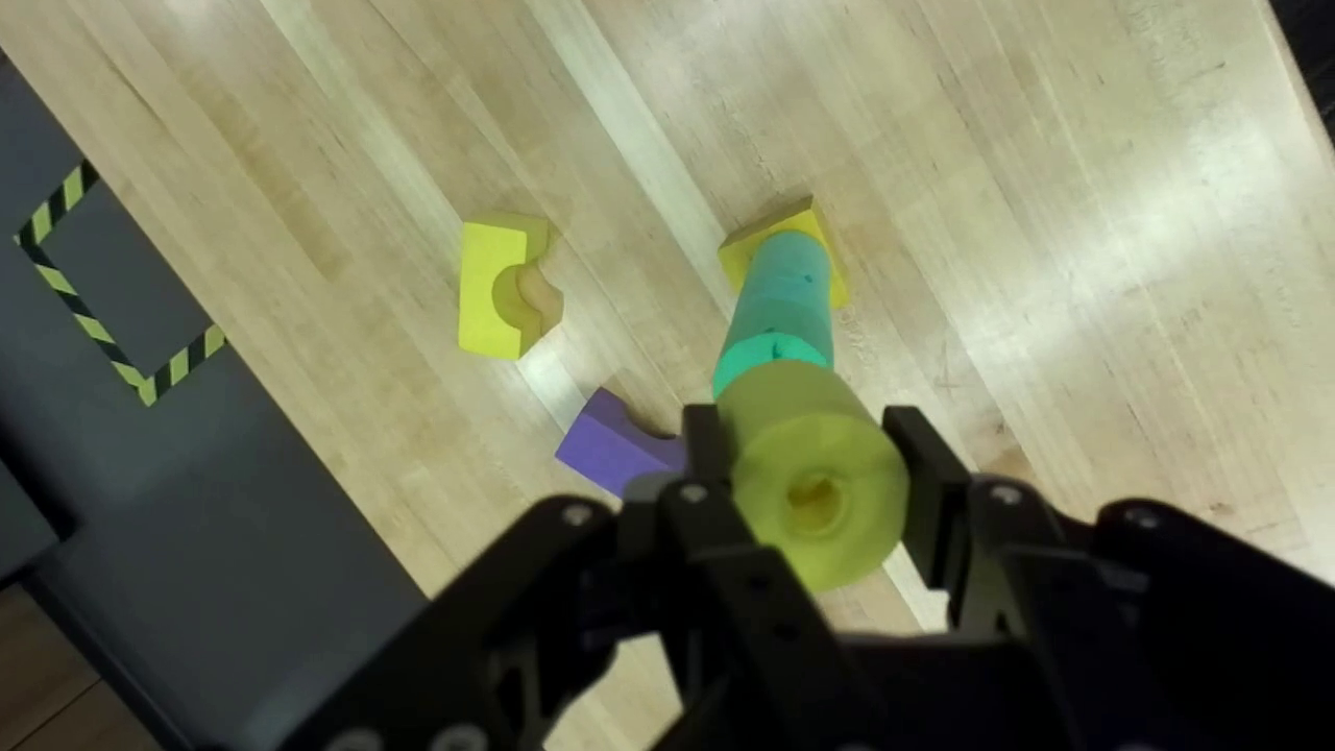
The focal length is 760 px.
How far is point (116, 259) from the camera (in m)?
1.748
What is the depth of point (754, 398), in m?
0.161
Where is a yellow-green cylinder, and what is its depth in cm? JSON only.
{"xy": [818, 506], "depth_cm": 15.2}
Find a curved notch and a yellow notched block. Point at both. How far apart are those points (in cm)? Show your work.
Curved notch: pixel (619, 443), depth ≈ 44.2 cm
Yellow notched block: pixel (489, 292), depth ≈ 42.5 cm
Offset in the image plane ≈ 11.1 cm
Depth offset = 44.2 - 42.5 = 1.7 cm
Straight-line distance = √(offset in the image plane² + depth offset²) = √(11.1² + 1.7²) = 11.2 cm
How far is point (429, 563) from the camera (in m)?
0.556
